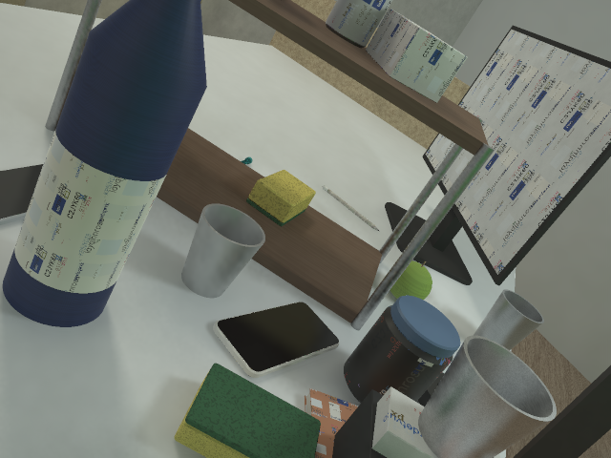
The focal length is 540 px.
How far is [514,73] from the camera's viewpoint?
106.3cm

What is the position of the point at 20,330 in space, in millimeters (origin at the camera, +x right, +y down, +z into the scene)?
(-230, 82, 434)

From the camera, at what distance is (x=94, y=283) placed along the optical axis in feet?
1.460

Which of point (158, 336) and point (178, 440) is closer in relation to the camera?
point (178, 440)

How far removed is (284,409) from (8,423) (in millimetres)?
213

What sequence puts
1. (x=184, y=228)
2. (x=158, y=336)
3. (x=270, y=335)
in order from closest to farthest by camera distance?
1. (x=158, y=336)
2. (x=270, y=335)
3. (x=184, y=228)

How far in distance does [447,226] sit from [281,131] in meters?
0.434

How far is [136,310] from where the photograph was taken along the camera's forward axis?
0.519 meters

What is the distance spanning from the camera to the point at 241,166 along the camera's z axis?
2.945ft

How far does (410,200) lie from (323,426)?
87.3 cm

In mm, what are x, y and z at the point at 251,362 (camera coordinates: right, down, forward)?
(-53, 131, 530)

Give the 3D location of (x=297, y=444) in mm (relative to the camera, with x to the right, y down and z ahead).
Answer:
(-7, 178, 445)

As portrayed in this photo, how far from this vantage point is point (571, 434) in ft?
6.551

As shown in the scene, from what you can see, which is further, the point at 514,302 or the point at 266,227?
the point at 514,302

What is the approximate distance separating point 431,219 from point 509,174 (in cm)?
36.6

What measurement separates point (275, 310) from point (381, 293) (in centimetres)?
13.7

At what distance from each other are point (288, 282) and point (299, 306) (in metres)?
0.057

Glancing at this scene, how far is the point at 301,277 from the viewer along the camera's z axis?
699 mm

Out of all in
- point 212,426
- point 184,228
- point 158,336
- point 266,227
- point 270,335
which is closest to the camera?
point 212,426

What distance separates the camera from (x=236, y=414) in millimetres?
438

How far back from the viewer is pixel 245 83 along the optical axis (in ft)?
4.632

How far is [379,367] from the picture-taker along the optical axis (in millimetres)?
554
